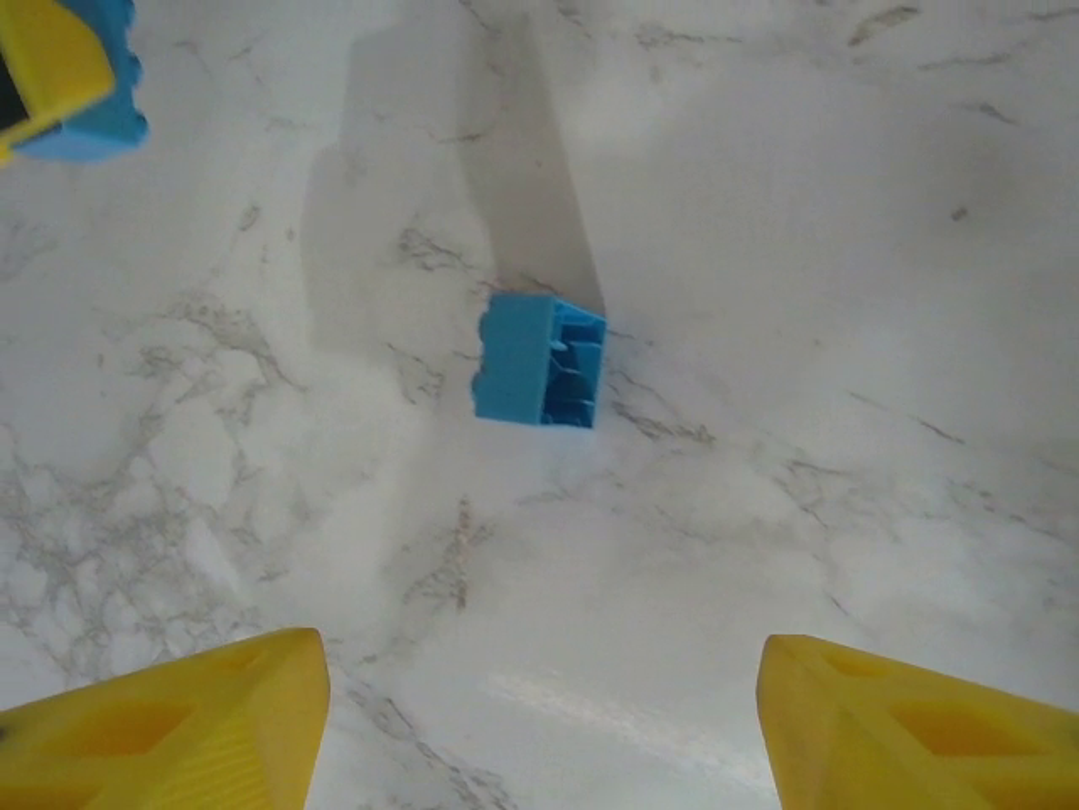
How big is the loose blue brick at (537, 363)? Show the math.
Real size ≈ 3.1 cm
Edges: (531, 423), (545, 296)
Size in the image = sqrt((545 - 531)^2 + (423 - 296)^2) = 128 px
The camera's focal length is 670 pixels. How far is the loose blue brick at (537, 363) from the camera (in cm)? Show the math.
Depth = focal length * real size / size in the image = 670 * 3.1 / 128 = 16.2 cm
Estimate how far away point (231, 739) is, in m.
0.067
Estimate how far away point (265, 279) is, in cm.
25.7
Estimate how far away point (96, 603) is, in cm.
30.2
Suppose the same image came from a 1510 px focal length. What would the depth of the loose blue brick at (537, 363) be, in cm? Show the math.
Depth = focal length * real size / size in the image = 1510 * 3.1 / 128 = 36.6 cm
